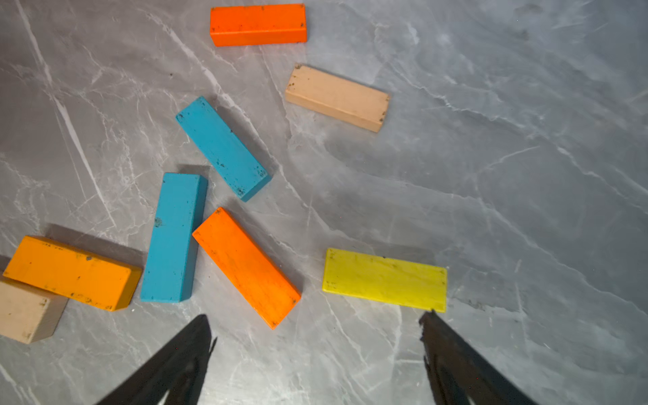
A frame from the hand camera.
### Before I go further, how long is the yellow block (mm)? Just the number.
90

